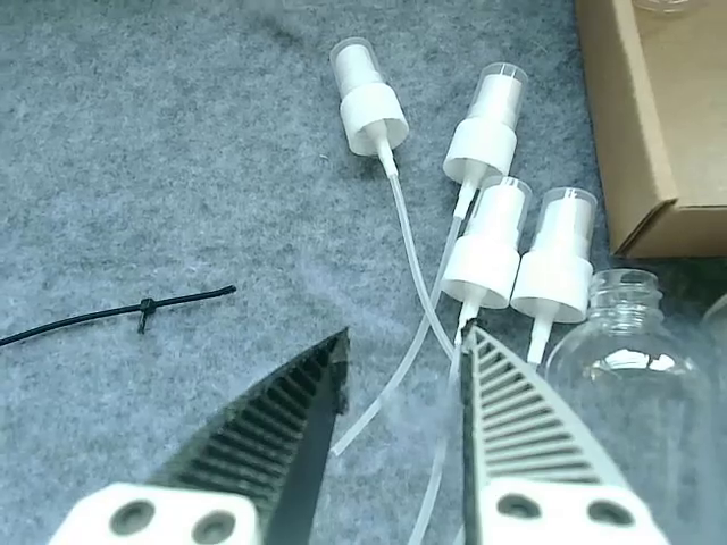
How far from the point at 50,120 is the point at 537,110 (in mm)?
209

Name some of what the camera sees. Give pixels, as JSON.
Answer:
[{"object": "black cable tie", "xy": [145, 307]}]

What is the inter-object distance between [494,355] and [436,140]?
106 mm

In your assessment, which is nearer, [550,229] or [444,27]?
[550,229]

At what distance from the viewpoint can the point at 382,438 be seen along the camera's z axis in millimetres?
166

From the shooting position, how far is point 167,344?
187 millimetres

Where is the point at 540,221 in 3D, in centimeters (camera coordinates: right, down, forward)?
(5.8, -1.6, 16.8)

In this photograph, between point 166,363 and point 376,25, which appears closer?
point 166,363

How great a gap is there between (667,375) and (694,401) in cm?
1.0

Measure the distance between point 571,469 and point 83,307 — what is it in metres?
0.18

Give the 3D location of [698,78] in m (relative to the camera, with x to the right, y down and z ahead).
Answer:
(0.123, -0.071, 0.189)

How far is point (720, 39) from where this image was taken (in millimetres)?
193

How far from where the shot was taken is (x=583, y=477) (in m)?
0.08

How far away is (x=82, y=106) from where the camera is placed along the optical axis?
0.23 m

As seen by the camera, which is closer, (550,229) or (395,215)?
(550,229)

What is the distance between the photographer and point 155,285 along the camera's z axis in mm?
196

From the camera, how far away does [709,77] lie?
0.19 meters

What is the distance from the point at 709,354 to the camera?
16.0 cm
